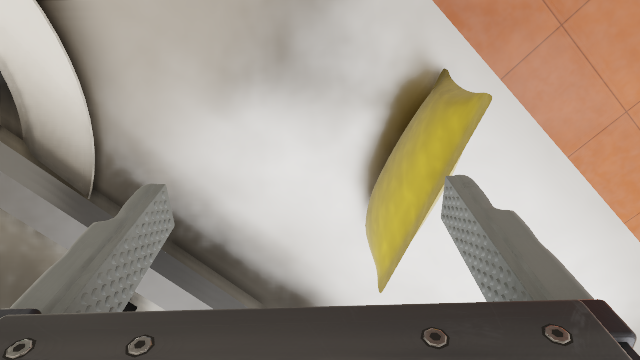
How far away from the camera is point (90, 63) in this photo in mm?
223

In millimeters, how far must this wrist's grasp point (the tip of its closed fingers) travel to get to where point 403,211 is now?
59

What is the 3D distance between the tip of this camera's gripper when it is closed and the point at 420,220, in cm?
5.9

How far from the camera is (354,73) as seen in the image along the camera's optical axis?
0.742 ft

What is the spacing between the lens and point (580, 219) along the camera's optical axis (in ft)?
0.880

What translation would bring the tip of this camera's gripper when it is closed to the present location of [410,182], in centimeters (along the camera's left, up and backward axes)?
(-5.0, 0.7, -3.1)

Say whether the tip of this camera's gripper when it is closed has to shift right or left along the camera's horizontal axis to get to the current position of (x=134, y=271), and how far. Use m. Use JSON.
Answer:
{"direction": "left", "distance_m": 0.055}

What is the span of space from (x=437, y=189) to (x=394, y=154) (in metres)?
0.037

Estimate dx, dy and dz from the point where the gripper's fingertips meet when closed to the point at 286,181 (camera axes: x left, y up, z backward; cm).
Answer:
(1.6, 0.8, -9.1)

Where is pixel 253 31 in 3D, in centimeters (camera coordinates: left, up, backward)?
(3.6, 8.0, -21.6)

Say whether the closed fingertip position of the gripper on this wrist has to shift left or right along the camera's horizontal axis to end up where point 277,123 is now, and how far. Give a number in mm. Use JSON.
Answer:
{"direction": "left", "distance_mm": 20}

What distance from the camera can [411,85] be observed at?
22.9cm

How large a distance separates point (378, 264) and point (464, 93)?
0.315 feet

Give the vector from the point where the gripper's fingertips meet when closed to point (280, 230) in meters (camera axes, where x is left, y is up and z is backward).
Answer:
(0.021, -0.026, -0.106)

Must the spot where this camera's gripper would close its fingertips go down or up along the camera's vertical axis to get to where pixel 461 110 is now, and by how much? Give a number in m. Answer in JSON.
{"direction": "up", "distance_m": 0.039}

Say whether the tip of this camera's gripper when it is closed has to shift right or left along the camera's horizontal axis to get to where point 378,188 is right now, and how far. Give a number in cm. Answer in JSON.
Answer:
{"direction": "right", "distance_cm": 3.7}

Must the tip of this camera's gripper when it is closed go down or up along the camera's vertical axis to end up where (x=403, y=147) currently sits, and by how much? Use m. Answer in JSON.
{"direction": "up", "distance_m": 0.025}

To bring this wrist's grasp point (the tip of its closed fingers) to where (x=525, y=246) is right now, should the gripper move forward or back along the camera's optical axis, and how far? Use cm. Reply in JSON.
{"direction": "back", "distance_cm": 5.1}

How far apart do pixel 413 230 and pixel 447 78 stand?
0.274 ft

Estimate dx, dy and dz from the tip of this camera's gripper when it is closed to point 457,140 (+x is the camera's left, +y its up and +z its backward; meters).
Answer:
(-0.067, 0.026, -0.014)
